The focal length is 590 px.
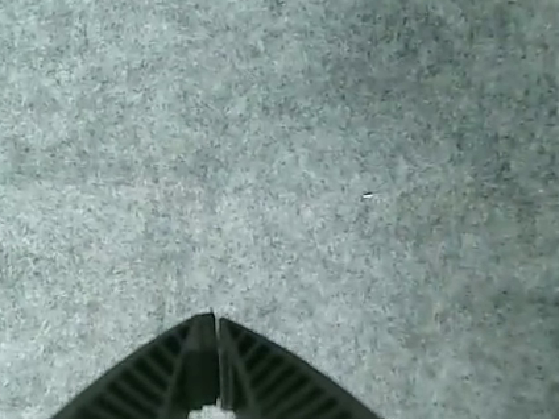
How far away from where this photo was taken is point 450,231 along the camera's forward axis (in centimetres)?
23.5

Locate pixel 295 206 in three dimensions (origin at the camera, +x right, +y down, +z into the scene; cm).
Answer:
(0.6, -0.1, 23.3)

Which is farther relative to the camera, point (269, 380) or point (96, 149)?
point (96, 149)

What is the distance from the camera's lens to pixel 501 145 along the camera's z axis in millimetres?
231

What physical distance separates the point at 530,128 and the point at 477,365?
95 millimetres

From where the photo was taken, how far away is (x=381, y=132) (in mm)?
230

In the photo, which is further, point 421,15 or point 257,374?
point 421,15

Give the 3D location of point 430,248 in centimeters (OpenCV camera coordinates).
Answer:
(5.9, 1.5, 23.6)

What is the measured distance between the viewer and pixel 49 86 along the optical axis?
0.748 feet

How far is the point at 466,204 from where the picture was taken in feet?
0.766

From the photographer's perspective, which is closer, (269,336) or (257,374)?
(257,374)

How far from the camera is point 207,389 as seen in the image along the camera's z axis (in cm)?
12.0

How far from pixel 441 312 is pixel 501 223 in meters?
0.042

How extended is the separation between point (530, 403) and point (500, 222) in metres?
0.076

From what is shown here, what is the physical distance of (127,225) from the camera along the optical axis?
0.769 ft

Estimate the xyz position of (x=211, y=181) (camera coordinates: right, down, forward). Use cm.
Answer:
(-2.7, -1.1, 23.1)

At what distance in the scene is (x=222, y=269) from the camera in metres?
0.237

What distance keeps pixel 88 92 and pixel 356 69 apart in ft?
0.337

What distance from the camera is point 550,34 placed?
0.226 m

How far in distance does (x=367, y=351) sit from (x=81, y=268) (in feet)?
0.397

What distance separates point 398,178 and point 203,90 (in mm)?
82
